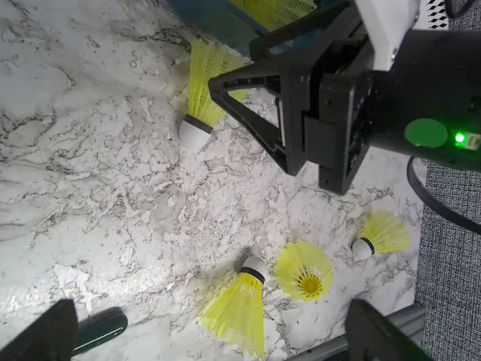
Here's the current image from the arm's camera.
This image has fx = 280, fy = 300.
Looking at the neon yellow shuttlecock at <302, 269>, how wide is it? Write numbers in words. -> Seven centimetres.
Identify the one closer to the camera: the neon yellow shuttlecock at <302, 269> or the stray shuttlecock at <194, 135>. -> The stray shuttlecock.
